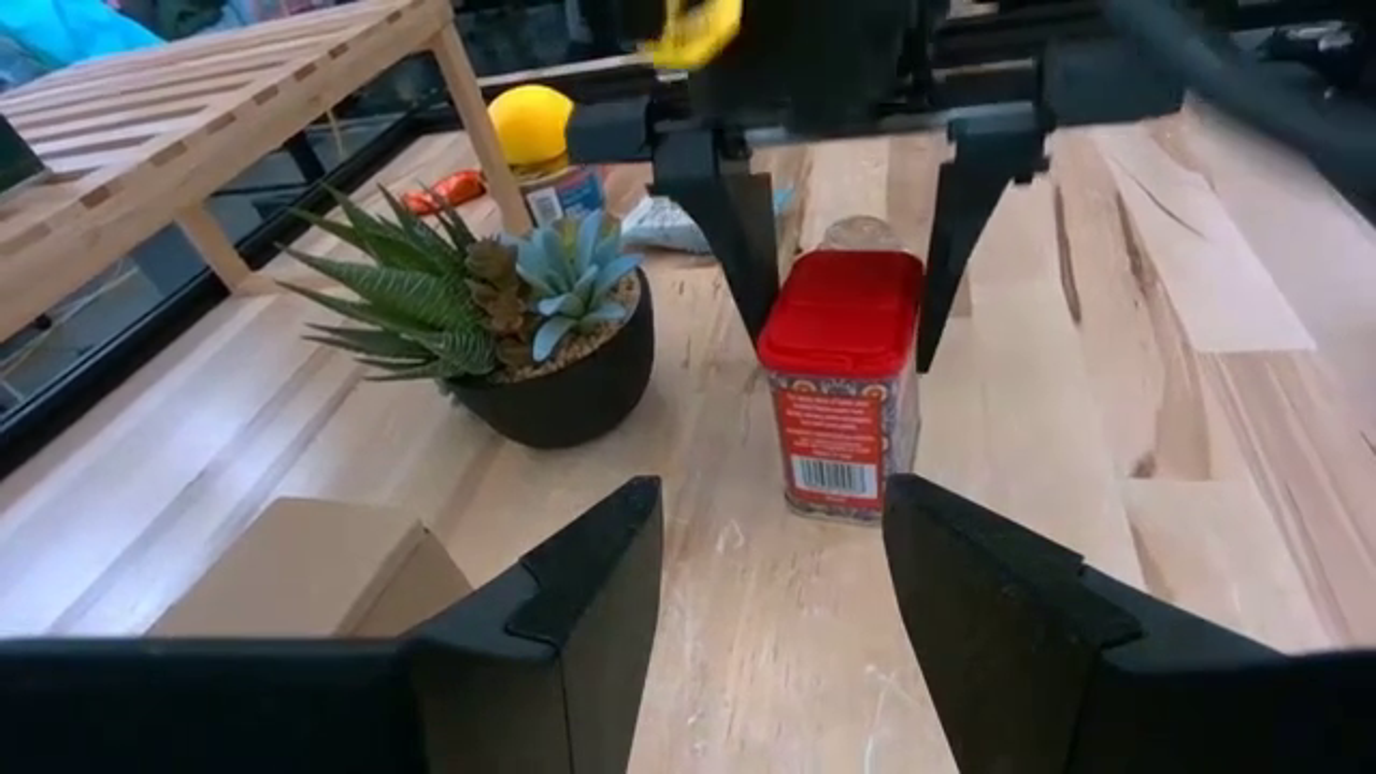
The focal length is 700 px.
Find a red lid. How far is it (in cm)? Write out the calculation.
Pixel: (843, 314)
Endpoints: (773, 311), (915, 316)
Span in the image = √((915 - 773)² + (316 - 311)²) = 142 px
Physical span ≈ 4.7 cm
Distance = focal length × physical span / span in the image = 700 × 4.7 / 142 = 23.2 cm
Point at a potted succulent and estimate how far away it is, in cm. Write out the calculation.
Pixel: (512, 319)
Endpoints: (322, 307), (652, 336)
Span in the image = √((652 - 322)² + (336 - 307)²) = 331 px
Physical span ≈ 13.7 cm
Distance = focal length × physical span / span in the image = 700 × 13.7 / 331 = 29.0 cm
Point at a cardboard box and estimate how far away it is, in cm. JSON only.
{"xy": [336, 570], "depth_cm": 15.6}
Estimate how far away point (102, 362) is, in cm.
47.2
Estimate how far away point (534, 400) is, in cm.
29.4
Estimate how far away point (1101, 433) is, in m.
0.277
